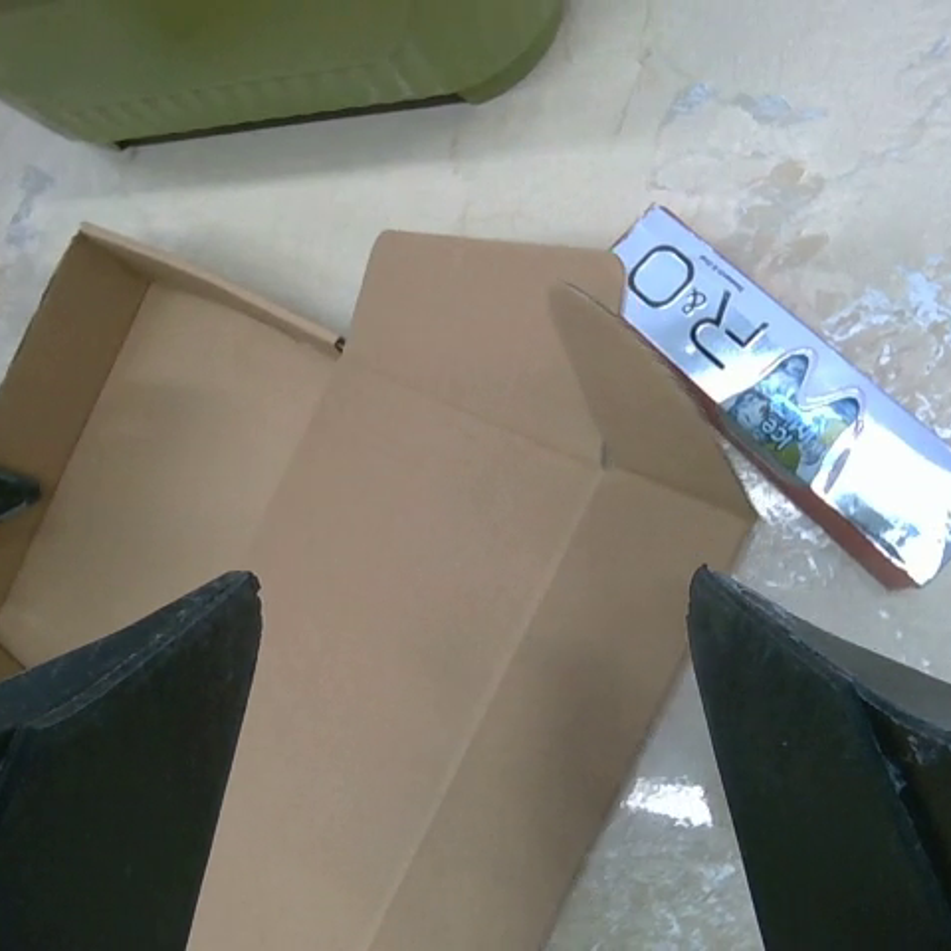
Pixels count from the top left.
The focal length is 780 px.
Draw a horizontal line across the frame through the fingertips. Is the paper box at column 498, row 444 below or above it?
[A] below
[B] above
B
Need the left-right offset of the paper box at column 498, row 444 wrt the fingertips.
10 mm to the right
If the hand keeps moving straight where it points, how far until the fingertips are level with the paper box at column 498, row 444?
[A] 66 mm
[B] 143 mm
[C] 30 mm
B
